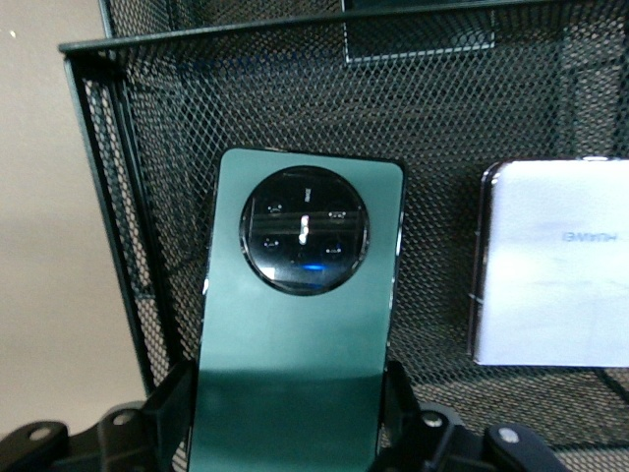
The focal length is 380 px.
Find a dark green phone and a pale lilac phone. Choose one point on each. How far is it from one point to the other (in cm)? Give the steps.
Dark green phone: at (300, 324), depth ≈ 13.4 cm
Pale lilac phone: at (556, 262), depth ≈ 14.4 cm
Difference across the image ≈ 10.0 cm
Depth difference = 14.4 − 13.4 = 1.0 cm
Distance = √(difference across the image² + depth difference²) = √(10.0² + 1.0²) = 10.0 cm
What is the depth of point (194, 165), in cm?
21.3
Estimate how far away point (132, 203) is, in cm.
14.3
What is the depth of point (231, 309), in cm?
13.5
